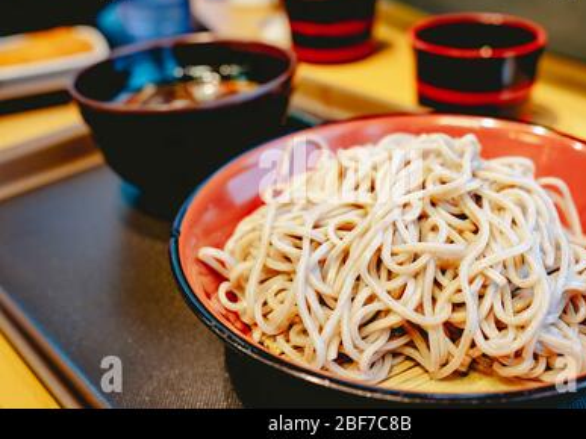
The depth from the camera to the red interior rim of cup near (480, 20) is 605 mm.
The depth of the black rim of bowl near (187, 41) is 588 mm.
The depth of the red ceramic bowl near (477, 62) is 547 mm.
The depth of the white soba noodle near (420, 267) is 424 mm.
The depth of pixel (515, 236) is 431 mm.
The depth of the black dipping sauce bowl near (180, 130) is 498 mm.
